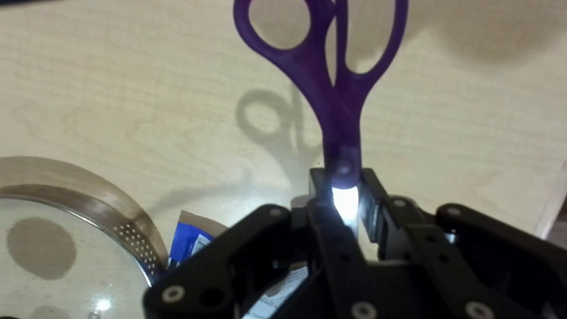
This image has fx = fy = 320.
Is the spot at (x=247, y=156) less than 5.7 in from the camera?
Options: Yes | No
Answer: No
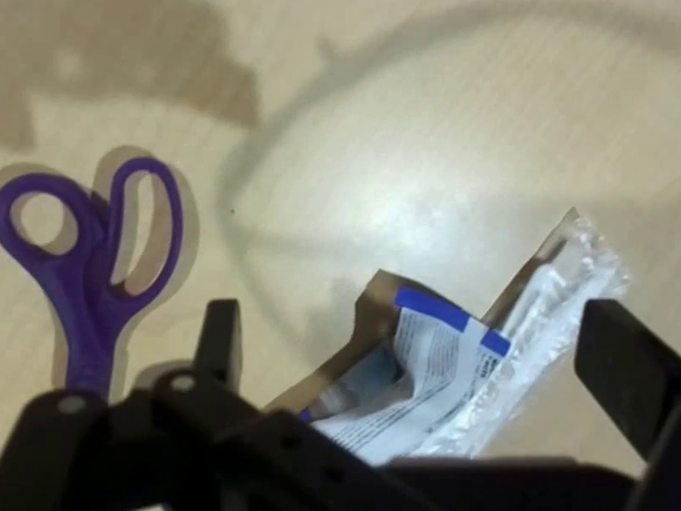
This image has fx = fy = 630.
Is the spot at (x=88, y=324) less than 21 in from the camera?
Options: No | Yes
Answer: Yes
